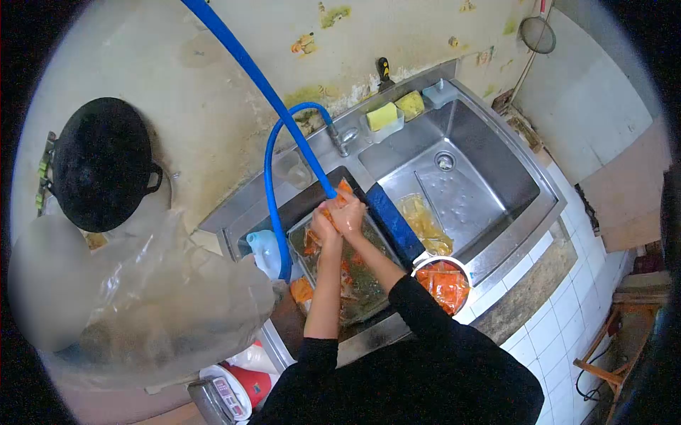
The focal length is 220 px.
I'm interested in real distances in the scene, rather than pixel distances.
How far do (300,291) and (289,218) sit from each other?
0.332 metres

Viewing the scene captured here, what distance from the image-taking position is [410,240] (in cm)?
60.7

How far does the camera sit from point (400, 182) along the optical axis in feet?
3.215

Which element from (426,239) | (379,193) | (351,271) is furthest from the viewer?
(426,239)

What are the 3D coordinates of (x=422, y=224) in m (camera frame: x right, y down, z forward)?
(0.329, 0.019, 0.879)

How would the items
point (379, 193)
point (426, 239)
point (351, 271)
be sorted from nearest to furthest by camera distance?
point (379, 193)
point (351, 271)
point (426, 239)

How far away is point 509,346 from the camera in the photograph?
98.9cm

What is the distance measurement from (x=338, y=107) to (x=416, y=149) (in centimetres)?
55.5

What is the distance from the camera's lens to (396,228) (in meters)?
0.627

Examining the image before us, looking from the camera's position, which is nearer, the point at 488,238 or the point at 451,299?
the point at 451,299

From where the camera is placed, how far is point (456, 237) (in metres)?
0.849

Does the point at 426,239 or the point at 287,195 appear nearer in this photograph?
the point at 287,195

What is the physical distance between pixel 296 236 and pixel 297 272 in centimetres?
15.5

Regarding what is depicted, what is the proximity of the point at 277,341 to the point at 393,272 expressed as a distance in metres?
0.490

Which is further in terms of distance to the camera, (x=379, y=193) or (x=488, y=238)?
(x=488, y=238)

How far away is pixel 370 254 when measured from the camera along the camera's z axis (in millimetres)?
463

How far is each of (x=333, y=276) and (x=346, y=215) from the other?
14.6 centimetres

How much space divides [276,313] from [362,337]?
317 mm

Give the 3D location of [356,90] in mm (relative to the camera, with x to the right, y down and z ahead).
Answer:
(37, -398, 585)

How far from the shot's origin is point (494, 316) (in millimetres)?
1106

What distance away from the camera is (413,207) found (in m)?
0.925

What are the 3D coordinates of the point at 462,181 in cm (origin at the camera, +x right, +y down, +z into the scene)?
(55.6, -18.2, 91.1)

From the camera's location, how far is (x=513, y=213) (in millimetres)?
795
